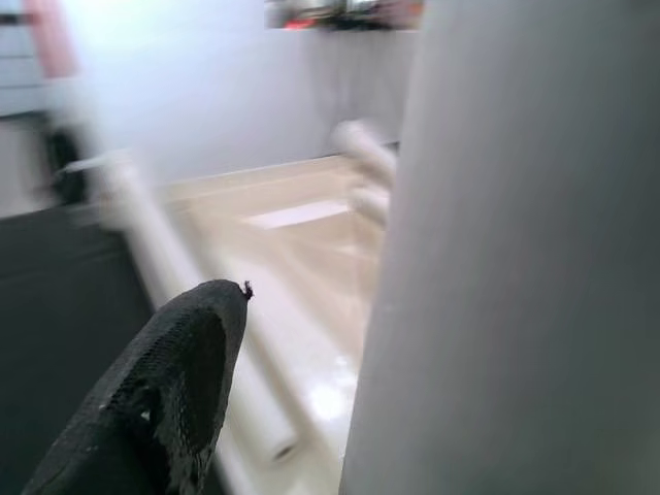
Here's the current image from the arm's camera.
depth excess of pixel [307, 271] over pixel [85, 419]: 11.5 inches.
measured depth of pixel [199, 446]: 2.8 inches.
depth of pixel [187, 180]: 18.5 inches.
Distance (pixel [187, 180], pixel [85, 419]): 17.2 inches.
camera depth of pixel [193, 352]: 2.8 inches.
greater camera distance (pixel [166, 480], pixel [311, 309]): Pixel [311, 309].
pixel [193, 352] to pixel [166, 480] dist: 0.7 inches.
